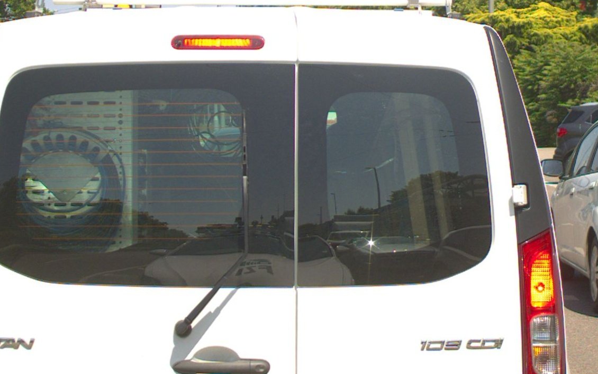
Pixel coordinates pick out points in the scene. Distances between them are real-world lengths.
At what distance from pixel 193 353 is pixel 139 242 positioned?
0.30m

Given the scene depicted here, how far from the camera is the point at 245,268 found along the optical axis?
442 cm

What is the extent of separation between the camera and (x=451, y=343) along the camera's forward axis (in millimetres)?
4452

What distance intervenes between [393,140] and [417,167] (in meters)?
0.17

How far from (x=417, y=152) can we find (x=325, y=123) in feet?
1.24

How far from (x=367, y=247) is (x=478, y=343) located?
1.21ft

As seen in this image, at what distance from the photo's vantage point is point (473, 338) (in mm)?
4432

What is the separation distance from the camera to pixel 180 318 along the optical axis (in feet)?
14.4

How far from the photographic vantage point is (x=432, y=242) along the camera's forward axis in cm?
479

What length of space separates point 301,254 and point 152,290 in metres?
0.37

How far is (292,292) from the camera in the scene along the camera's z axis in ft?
14.5

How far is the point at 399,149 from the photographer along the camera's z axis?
5.00 m

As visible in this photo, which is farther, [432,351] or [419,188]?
[419,188]

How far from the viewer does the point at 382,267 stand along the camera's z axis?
4.46 meters

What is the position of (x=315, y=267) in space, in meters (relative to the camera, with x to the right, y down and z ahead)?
(0.04, 0.19, 4.38)

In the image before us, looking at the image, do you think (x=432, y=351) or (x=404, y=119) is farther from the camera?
(x=404, y=119)

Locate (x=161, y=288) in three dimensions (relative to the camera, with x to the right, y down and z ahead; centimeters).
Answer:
(-33, 24, 439)

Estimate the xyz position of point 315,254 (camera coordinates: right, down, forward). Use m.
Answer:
(0.04, 0.16, 4.41)

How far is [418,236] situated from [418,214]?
9 centimetres

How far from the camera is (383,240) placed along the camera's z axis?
14.5 feet

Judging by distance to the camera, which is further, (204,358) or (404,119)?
(404,119)
